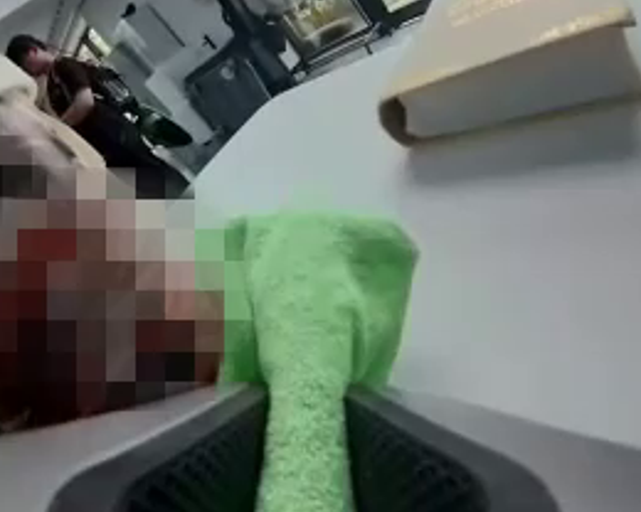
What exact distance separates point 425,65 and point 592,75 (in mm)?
106

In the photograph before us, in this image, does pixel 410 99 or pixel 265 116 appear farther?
pixel 265 116

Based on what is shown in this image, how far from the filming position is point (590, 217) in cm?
14.4

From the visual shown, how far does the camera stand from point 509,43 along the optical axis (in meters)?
0.18

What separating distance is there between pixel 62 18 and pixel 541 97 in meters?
5.76

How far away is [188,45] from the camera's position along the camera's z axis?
352.8 cm

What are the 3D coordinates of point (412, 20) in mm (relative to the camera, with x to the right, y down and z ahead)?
(812, -1985, 2724)

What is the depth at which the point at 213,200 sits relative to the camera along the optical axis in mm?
425

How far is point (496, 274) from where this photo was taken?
0.16 metres

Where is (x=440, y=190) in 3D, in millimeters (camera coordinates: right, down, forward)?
(71, -38, 212)

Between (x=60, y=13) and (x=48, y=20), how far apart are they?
19.7 centimetres

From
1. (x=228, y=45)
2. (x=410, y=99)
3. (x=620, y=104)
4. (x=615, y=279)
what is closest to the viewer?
(x=615, y=279)

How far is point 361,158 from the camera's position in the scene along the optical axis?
0.29 m

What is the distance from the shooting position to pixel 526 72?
6.88 inches

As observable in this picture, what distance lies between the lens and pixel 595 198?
0.15m

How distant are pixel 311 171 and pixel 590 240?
0.766ft

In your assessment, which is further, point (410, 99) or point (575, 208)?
point (410, 99)

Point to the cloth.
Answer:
[299,409]
